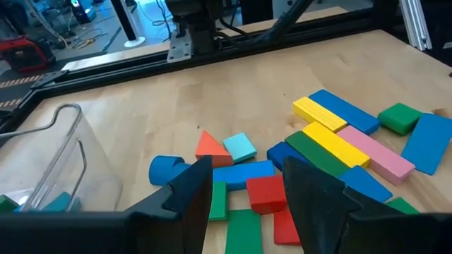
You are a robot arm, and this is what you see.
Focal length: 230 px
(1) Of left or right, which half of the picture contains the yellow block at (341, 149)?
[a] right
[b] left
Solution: a
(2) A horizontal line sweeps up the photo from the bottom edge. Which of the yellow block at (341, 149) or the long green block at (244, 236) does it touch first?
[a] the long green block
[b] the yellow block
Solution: a
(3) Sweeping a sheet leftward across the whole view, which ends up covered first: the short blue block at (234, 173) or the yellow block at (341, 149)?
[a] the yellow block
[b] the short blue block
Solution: a
